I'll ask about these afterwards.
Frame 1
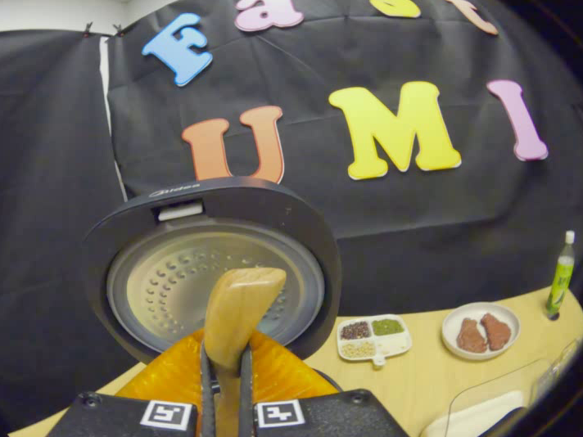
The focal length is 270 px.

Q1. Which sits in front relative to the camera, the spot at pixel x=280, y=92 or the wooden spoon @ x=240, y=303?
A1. wooden spoon @ x=240, y=303

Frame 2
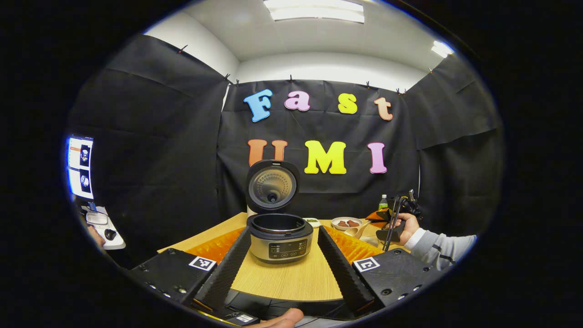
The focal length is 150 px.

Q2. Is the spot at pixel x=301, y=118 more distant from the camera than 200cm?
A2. No

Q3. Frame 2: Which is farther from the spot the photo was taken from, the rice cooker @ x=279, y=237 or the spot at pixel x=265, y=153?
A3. spot at pixel x=265, y=153

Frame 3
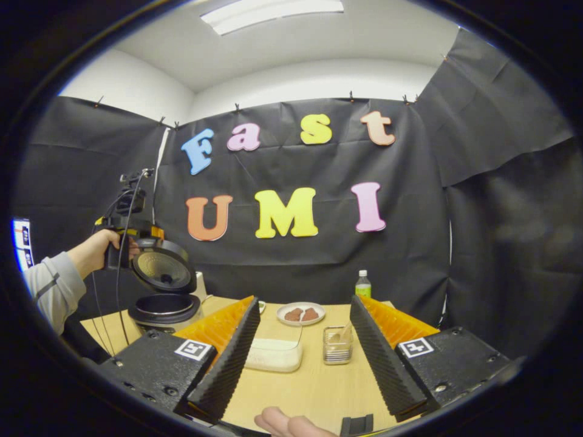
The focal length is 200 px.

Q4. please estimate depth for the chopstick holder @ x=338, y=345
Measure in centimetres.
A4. 39.4

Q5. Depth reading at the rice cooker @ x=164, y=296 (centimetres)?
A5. 49.4

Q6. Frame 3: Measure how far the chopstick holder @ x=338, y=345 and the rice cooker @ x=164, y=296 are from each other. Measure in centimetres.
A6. 55.8

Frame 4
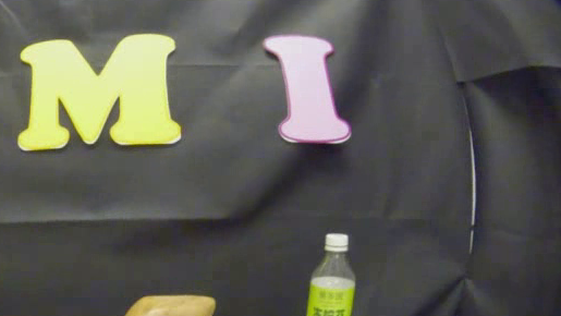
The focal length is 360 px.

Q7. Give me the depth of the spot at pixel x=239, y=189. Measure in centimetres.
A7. 72.4

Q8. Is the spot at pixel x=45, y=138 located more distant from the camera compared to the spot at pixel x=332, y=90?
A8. No

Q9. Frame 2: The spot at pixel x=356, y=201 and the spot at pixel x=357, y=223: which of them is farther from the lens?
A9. spot at pixel x=356, y=201

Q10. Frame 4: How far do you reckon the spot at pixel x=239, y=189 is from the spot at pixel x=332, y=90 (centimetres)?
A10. 34.9

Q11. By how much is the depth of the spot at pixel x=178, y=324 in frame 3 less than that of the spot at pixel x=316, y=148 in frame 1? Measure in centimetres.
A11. 35.2

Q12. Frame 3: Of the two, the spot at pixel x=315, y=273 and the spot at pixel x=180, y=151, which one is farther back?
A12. spot at pixel x=180, y=151

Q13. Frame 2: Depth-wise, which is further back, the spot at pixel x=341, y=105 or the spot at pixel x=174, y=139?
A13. spot at pixel x=341, y=105

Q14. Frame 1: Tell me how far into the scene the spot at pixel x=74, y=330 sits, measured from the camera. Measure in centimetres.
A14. 53.0

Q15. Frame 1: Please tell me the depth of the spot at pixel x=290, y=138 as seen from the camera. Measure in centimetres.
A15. 70.3

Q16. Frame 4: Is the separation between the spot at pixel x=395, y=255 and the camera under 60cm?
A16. No

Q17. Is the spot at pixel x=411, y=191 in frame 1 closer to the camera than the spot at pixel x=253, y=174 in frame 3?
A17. Yes

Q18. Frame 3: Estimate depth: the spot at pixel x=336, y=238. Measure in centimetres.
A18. 101.7

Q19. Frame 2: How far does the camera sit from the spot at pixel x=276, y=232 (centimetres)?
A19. 38.0

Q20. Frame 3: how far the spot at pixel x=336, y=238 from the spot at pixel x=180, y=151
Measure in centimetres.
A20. 127.2

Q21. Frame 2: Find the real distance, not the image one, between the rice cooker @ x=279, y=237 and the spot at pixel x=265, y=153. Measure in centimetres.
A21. 86.9

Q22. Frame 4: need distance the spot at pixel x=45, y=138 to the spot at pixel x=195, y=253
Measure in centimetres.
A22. 42.0

